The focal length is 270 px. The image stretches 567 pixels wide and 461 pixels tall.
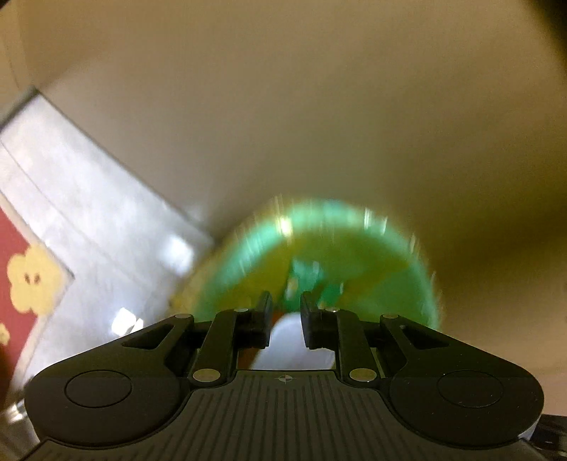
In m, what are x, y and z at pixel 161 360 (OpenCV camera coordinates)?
(-0.034, 0.035, 0.063)

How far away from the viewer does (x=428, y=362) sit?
0.059 m

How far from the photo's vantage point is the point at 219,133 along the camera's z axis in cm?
29.5

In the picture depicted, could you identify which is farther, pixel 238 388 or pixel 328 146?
pixel 328 146

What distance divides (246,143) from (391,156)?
161 mm

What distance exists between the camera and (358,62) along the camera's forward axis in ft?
0.551

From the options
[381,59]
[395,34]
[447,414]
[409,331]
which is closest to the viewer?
[447,414]

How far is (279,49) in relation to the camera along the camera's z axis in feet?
0.609

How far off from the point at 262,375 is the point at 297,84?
0.229 m

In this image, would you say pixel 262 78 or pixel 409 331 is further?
pixel 262 78

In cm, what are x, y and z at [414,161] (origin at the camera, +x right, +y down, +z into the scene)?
(12.2, -6.8, 22.0)

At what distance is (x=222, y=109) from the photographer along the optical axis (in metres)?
0.267

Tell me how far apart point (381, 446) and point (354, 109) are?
233 mm

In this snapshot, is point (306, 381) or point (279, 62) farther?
point (279, 62)

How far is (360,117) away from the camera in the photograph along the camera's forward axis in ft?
0.693

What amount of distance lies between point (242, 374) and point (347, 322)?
47mm

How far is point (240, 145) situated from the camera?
0.977ft

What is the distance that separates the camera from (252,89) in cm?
23.4

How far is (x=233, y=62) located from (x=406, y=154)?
185mm

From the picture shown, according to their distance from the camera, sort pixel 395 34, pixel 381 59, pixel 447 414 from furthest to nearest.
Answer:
pixel 381 59 → pixel 395 34 → pixel 447 414

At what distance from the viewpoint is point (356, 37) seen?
15.1 centimetres

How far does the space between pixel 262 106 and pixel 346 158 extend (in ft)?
0.331

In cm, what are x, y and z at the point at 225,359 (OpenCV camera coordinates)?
(-1.6, 3.5, 6.8)
